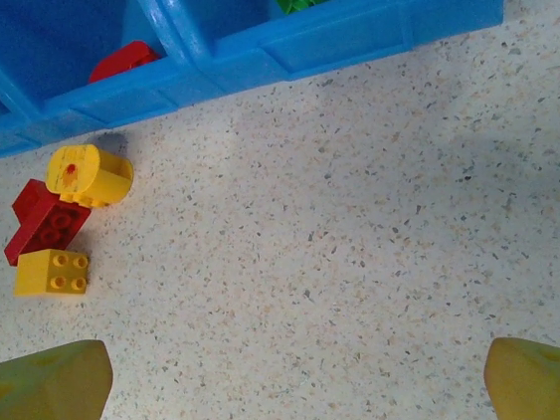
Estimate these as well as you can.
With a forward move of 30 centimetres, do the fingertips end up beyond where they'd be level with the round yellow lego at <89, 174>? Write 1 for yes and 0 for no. 1
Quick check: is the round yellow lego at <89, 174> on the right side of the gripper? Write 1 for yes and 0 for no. 0
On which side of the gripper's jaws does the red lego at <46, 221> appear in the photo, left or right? Left
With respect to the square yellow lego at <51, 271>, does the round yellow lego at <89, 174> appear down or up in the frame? Up
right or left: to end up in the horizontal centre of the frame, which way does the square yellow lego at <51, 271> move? Right
